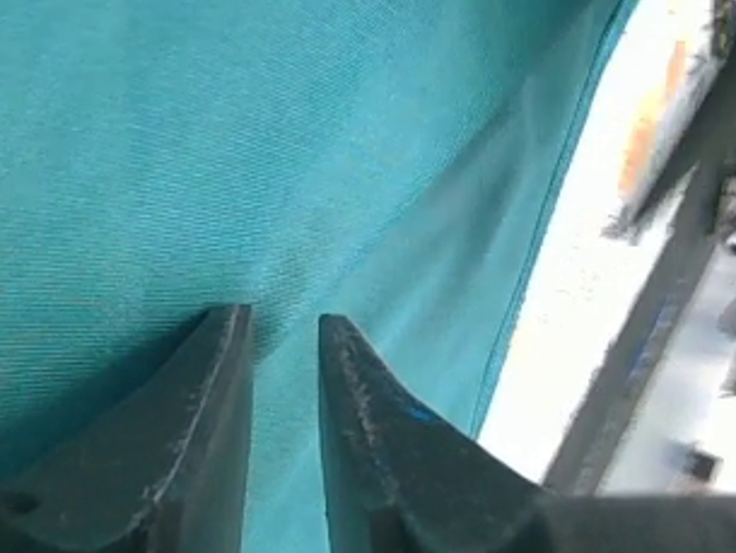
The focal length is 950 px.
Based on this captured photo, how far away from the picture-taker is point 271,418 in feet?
0.566

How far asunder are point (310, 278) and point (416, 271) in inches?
1.82

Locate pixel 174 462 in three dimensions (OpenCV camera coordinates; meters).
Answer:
(-0.017, 0.017, 0.085)

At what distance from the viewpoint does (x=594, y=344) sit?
1.313 feet

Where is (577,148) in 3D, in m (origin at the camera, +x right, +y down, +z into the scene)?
(0.063, -0.039, 0.291)

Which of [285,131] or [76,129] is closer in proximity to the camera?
[76,129]

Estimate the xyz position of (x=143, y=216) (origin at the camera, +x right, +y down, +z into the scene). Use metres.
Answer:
(-0.030, -0.008, 0.123)

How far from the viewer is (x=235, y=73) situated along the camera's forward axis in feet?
0.427

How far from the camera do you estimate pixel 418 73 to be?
17.6 cm

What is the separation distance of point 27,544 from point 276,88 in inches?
4.29

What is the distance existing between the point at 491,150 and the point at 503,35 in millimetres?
28

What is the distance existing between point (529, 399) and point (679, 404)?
16.11 inches

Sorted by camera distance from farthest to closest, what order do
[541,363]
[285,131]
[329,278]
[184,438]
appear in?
1. [541,363]
2. [329,278]
3. [285,131]
4. [184,438]

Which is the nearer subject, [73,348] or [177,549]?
[177,549]

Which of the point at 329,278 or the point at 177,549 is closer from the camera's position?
the point at 177,549

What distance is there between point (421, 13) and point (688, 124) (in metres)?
0.063

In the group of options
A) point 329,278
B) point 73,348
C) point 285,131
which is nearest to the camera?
point 73,348

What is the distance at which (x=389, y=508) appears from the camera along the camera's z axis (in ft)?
0.238

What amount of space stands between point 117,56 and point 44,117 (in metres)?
0.012

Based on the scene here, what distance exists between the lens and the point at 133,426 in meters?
0.094

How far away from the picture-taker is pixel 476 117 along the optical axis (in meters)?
0.206

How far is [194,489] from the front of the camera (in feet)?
0.258

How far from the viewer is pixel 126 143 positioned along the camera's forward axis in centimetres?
11.6
